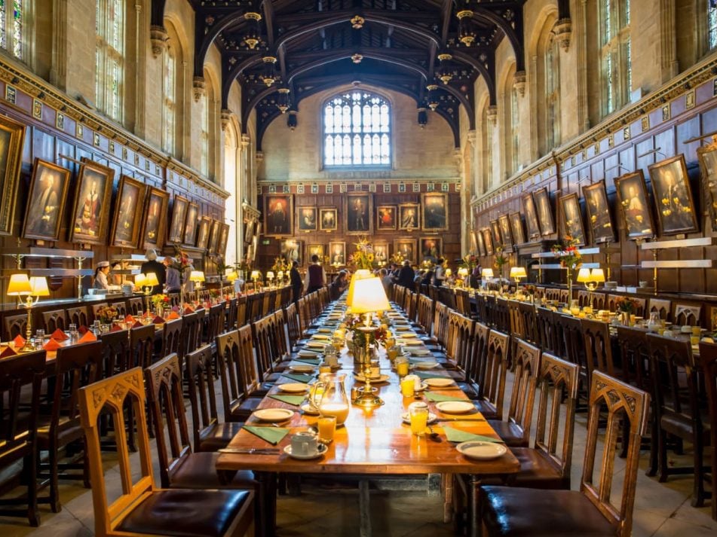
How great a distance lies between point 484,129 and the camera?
20100 mm

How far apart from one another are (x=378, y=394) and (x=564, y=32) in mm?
11647

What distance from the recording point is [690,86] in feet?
25.0

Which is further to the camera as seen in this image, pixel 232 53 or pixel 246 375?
pixel 232 53

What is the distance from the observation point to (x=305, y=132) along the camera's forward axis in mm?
24218

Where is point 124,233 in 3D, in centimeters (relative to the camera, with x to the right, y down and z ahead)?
(-472, -72, 1051)

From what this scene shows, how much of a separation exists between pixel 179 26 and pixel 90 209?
7.00 meters

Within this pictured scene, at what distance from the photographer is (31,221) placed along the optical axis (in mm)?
7389

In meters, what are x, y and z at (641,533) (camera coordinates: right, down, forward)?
(1.54, 1.45, 2.88)

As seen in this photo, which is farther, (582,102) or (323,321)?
(582,102)

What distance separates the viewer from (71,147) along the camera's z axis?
854 cm

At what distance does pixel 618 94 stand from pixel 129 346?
10.4m

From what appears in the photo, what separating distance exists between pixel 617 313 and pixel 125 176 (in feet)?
29.1

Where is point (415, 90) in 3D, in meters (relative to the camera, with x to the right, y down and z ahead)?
(2.52, -7.94, 23.41)

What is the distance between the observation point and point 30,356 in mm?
2719

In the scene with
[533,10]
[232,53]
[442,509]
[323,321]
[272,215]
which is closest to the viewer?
[442,509]

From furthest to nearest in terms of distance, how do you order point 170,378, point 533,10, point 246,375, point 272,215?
point 272,215 → point 533,10 → point 246,375 → point 170,378

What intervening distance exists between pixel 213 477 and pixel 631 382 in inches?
137

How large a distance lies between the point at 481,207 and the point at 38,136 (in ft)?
51.1

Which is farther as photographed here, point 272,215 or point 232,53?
point 272,215

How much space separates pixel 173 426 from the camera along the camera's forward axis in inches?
101

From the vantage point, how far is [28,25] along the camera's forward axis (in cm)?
802

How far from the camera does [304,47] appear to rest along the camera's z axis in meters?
20.8
